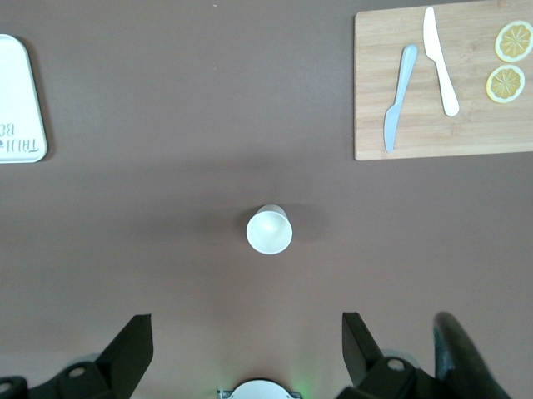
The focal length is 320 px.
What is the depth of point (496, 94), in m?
0.534
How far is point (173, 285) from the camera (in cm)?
66.3
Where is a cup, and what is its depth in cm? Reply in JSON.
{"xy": [269, 229], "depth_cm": 56.2}
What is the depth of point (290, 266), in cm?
64.1
